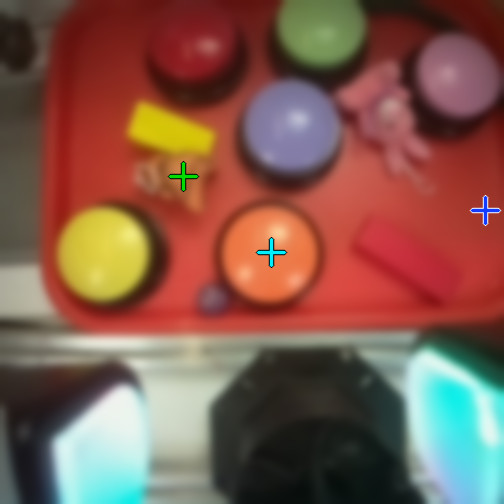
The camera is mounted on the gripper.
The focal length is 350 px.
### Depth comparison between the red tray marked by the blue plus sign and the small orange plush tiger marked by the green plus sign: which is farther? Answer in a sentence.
The red tray is farther.

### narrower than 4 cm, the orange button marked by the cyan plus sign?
No.

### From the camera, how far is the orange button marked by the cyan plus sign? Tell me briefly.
Depth: 25.6 cm.

